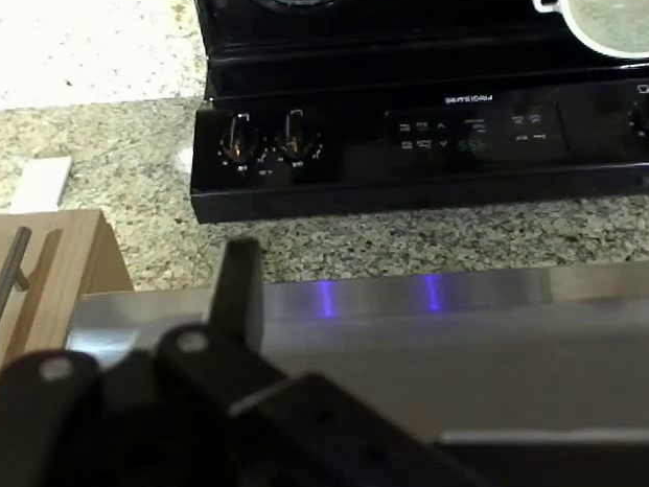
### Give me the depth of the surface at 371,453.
about 87 mm

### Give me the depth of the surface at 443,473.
about 82 mm

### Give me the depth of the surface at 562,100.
about 1027 mm

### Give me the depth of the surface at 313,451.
about 86 mm

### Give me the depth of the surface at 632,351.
about 379 mm

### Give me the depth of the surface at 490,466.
about 94 mm

